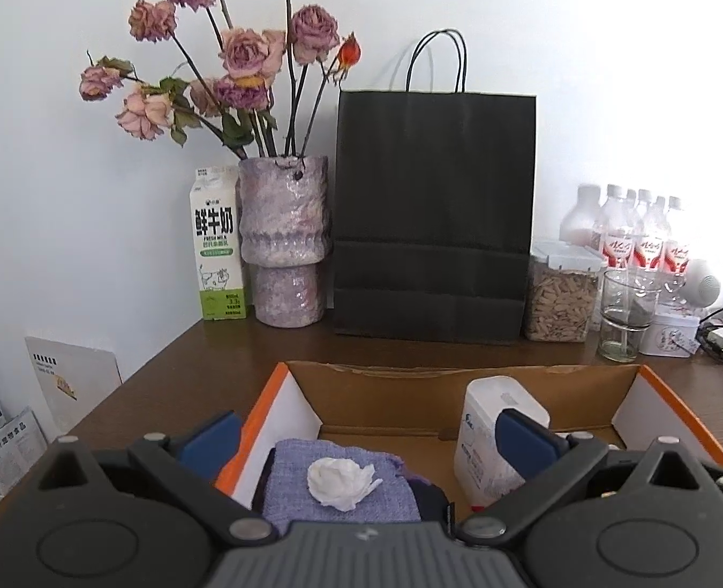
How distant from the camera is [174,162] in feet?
2.11

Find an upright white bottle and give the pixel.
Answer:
(490,437)

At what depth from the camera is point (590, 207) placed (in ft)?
1.77

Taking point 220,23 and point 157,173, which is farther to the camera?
point 157,173

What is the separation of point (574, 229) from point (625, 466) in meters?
0.57

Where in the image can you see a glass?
(625, 314)

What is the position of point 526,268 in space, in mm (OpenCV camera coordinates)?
(210, -34, 480)

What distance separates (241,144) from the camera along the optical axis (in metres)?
0.49

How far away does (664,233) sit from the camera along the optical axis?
19.75 inches

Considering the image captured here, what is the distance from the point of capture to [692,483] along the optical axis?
5.9 centimetres

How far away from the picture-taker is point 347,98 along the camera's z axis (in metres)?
0.47

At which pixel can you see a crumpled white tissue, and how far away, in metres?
[340, 482], 0.213 metres

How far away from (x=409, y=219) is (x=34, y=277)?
0.97 metres

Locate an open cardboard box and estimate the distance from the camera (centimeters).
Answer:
(400, 389), 32.6 centimeters

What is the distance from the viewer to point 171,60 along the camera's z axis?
1.887ft

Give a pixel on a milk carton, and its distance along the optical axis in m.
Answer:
(217, 254), 0.572 m

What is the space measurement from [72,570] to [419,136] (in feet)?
1.67

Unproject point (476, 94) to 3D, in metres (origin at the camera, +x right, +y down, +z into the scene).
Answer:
(0.141, -0.250, 0.440)

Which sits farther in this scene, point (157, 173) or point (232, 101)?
point (157, 173)

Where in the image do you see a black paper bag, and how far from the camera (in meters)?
(431, 212), 0.492 meters

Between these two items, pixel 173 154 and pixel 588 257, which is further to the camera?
pixel 173 154

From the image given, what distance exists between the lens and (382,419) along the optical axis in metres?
0.34

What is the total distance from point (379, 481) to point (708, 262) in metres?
0.67
